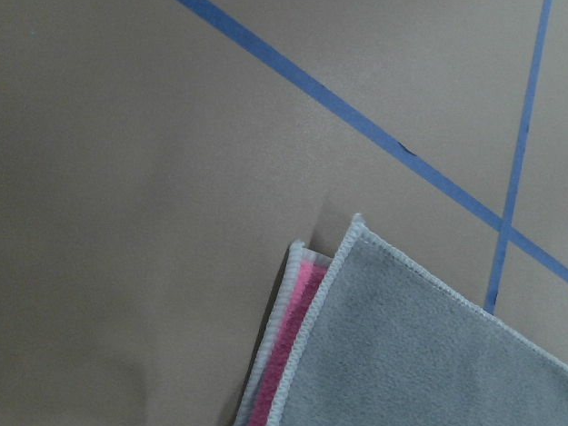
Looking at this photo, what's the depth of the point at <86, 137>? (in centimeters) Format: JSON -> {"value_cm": 16.4}
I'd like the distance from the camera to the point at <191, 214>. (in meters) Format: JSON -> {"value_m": 0.180}
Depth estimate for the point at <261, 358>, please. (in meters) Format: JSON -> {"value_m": 0.184}
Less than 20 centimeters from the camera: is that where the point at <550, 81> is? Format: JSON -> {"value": false}
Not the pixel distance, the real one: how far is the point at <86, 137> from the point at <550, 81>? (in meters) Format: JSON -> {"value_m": 0.339}
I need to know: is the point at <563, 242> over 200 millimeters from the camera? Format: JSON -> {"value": true}
